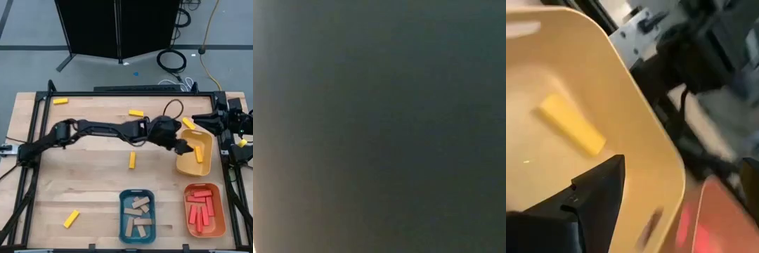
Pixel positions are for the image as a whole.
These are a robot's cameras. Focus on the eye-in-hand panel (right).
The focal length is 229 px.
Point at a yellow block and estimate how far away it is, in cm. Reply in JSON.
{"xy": [571, 124], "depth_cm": 23.4}
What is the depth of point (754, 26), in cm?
25.7
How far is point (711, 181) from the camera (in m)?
0.32
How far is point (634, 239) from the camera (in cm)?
21.2
